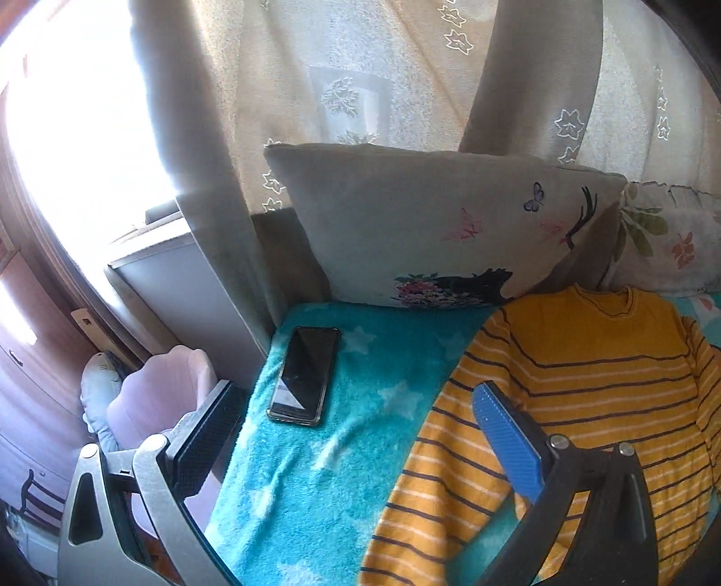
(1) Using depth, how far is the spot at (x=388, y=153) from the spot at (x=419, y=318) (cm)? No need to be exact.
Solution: About 26 cm apart.
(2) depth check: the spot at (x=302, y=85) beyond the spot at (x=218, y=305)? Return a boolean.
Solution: False
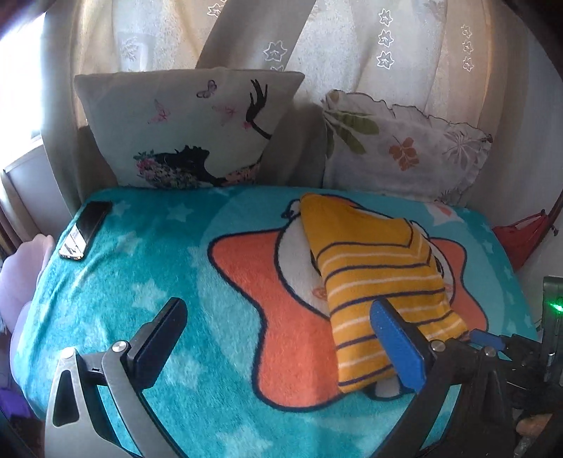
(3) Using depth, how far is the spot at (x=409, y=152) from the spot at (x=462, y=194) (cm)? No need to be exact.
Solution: About 31 cm apart.
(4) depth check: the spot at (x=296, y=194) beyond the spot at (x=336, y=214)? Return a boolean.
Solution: True
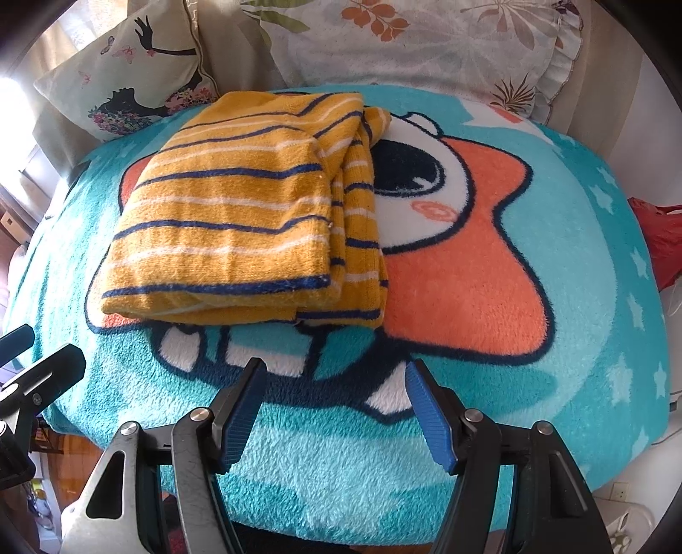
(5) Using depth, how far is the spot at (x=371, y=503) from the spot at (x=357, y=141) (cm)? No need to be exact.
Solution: About 24 cm apart.
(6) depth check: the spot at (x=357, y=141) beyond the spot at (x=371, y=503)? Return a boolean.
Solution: True
